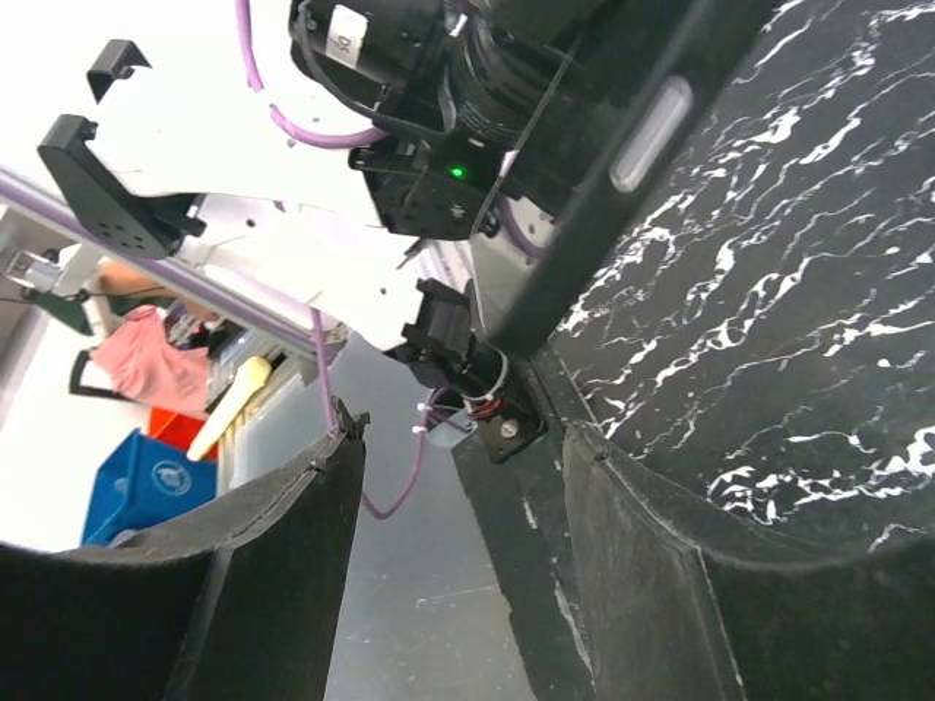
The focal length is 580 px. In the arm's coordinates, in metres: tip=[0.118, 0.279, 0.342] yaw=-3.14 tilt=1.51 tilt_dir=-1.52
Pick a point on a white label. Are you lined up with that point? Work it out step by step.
White label: at (348, 25)
Going straight down, the gripper lands at: (803, 628)
Error right in the picture: about -0.015 m
Error up in the picture: about 0.159 m
Picture right, in the arm's axes = (cos(yaw), sin(yaw)) = (cos(-3.14), sin(-3.14)) = (-1.000, -0.002)
Picture up, in the arm's axes = (-sin(yaw), cos(yaw)) = (0.002, -1.000)
Move = error right * picture right + error up * picture up = -0.015 * (-1.000, -0.002) + 0.159 * (0.002, -1.000) = (0.015, -0.159) m
Target = tip + move = (0.118, 0.279) + (0.015, -0.159) = (0.133, 0.120) m
Distance to move = sqrt(0.015^2 + (-0.159)^2) = 0.160 m
Lined up (within 0.02 m)? 0.160 >= 0.02, so no
